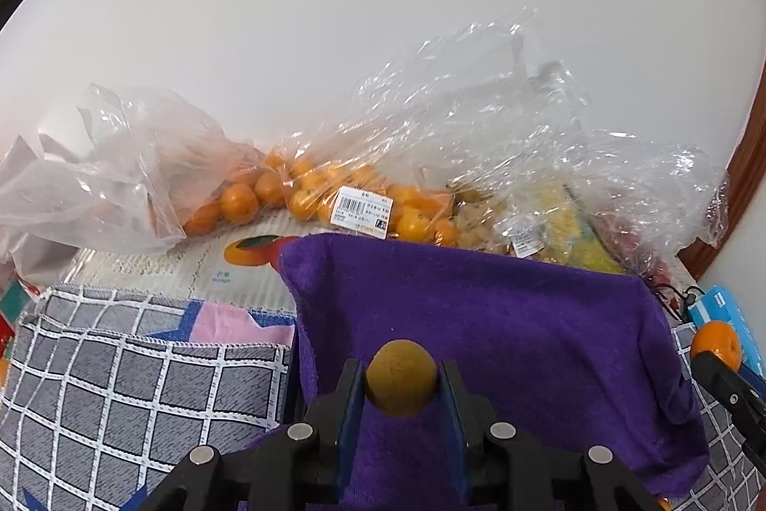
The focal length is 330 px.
The width of the small dull-yellow fruit is 3 cm.
Relative to the camera, the small dull-yellow fruit sits at a depth of 11 cm.
Seen from the camera, the grey checked cloth lies at a depth of 16 cm.
From the viewpoint of this photo, the purple towel is 26 cm away.
